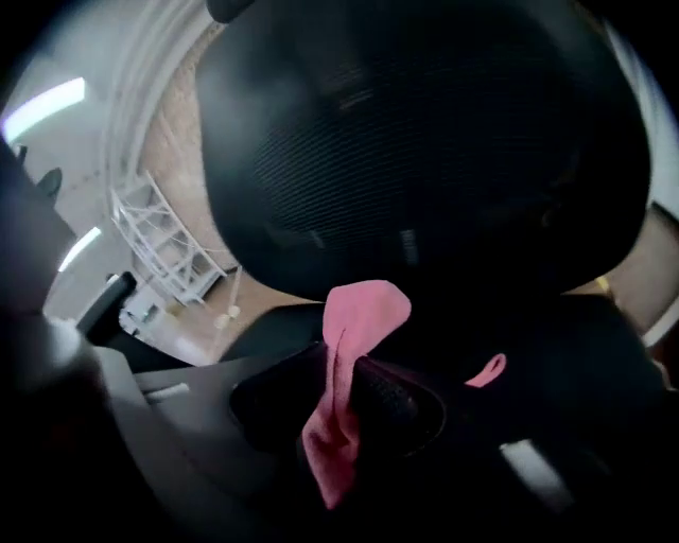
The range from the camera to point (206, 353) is 985 mm.
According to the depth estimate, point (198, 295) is 1736 mm from the camera.
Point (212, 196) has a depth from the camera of 151 mm.
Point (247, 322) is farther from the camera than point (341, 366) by 973 mm.
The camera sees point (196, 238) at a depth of 1748 mm.
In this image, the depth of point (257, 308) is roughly 1157 mm.
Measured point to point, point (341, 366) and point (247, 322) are 1259 mm apart.
